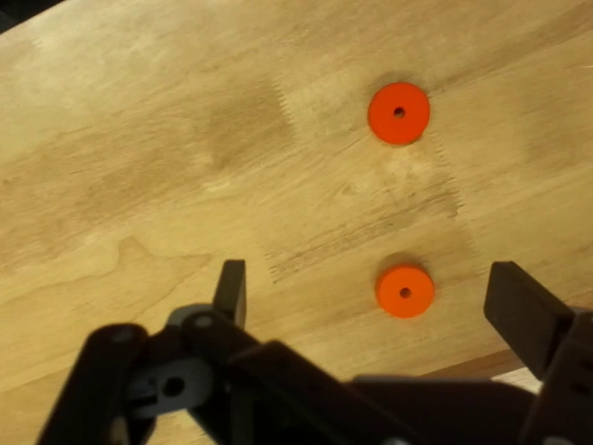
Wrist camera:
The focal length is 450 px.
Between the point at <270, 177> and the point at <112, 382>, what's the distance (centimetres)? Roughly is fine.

22 centimetres

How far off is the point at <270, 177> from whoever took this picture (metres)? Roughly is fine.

0.30 metres

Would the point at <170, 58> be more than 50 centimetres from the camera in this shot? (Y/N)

N

